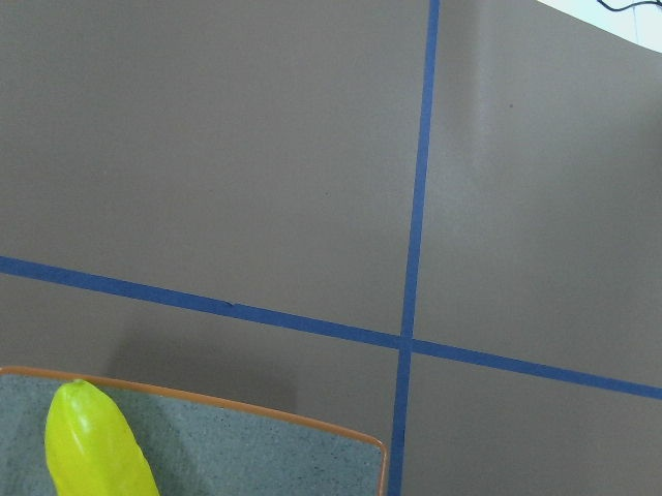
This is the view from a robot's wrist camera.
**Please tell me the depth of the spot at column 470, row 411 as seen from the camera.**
The camera is 36.7 centimeters from the spot at column 470, row 411.

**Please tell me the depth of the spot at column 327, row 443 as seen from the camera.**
The camera is 26.9 centimeters from the spot at column 327, row 443.

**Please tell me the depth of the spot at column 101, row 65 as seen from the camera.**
The camera is 34.8 centimeters from the spot at column 101, row 65.

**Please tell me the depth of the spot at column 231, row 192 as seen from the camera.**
The camera is 35.3 centimeters from the spot at column 231, row 192.

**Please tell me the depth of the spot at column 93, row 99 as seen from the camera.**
The camera is 33.9 centimeters from the spot at column 93, row 99.

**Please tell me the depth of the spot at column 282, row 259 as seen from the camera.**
The camera is 35.2 centimeters from the spot at column 282, row 259.

